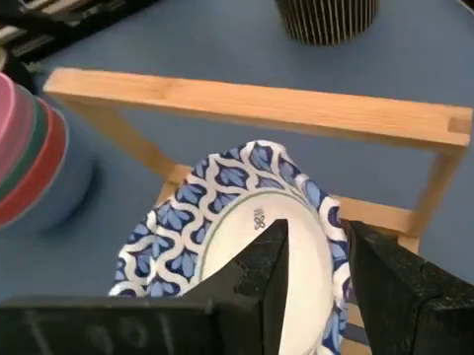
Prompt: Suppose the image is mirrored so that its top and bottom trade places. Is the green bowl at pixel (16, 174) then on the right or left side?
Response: left

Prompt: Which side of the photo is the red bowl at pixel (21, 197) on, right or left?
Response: left

